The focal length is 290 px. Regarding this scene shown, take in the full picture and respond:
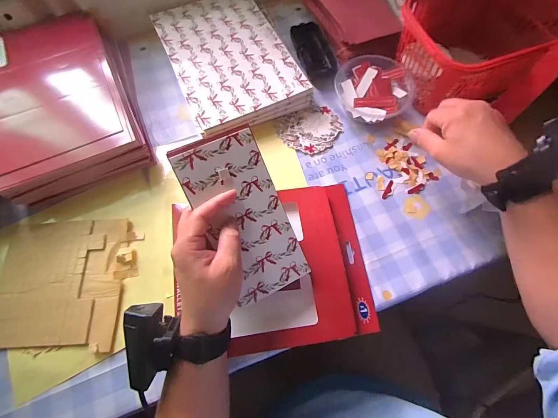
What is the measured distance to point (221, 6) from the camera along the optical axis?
50.2cm

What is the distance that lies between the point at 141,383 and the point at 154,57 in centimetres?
49.5

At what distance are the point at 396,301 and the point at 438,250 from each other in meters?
0.091

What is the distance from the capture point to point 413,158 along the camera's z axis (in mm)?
425

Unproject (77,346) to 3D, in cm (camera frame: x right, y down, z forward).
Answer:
(-23.0, 15.7, 33.2)

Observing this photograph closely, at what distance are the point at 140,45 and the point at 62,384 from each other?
0.527m

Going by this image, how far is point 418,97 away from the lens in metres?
0.445

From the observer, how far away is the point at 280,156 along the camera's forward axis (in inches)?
16.89

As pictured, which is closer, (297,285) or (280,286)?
(280,286)

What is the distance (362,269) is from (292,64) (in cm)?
32.2

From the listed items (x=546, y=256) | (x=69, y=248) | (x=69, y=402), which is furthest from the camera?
(x=69, y=248)

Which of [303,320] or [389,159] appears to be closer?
[303,320]

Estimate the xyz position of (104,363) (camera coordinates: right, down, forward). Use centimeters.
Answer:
(-19.8, 17.5, 32.9)

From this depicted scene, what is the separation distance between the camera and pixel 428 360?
62.0cm

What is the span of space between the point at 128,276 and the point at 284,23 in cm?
49.7

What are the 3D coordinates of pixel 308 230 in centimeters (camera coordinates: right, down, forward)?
(3.7, 2.7, 36.4)

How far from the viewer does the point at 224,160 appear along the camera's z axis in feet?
0.988

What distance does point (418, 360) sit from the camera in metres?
0.575

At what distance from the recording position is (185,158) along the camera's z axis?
0.287 meters

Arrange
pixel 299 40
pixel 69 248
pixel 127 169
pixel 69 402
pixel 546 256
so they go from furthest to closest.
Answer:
pixel 299 40, pixel 127 169, pixel 69 248, pixel 69 402, pixel 546 256

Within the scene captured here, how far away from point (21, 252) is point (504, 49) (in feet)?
2.559

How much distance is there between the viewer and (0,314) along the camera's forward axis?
34.5cm

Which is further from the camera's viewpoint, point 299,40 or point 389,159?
point 299,40
